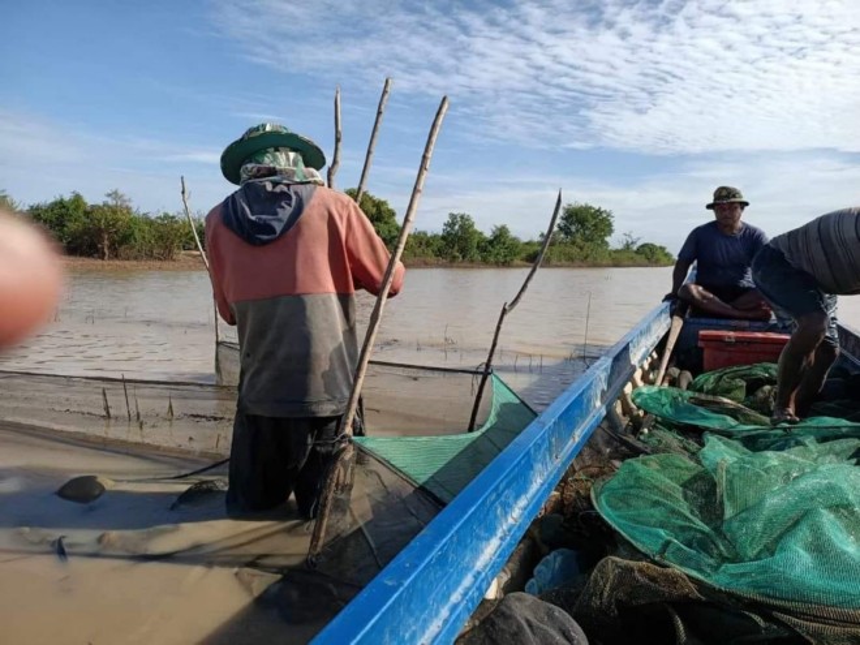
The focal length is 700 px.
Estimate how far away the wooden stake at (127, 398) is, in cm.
500.2
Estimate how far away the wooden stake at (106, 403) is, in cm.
500.8
